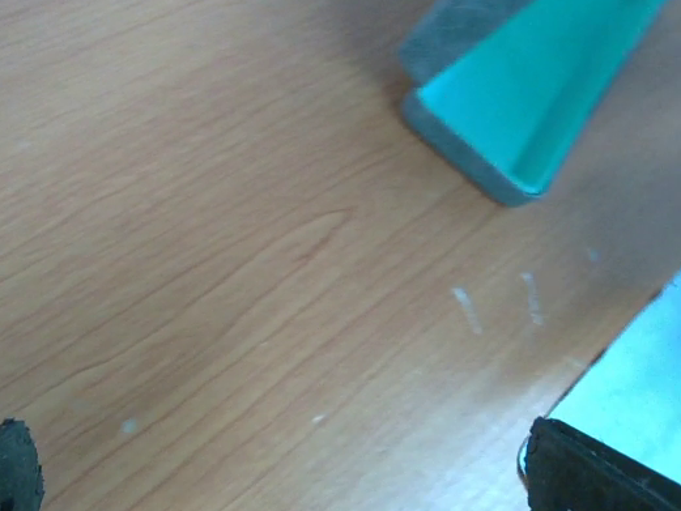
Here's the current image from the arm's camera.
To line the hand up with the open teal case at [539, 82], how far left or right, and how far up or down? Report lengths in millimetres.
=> 117 right / 51 up
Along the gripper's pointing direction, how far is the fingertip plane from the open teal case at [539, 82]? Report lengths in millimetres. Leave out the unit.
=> 172
